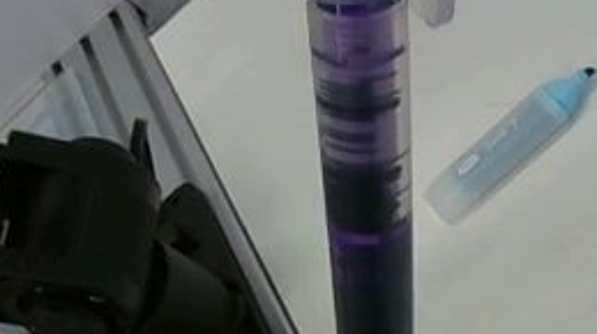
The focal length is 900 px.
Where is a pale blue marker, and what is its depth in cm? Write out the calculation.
Pixel: (478, 173)
Edge pixels: (435, 211), (596, 69)
Size in pixels = sqrt((596 - 435)**2 + (211 - 69)**2) = 215 px
Physical size ~ 10.5 cm
Distance from the camera = focal length * physical size / size in pixels = 900 * 10.5 / 215 = 44.0 cm
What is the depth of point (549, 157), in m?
0.437
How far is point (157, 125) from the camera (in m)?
0.595
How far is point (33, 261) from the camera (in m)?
0.364
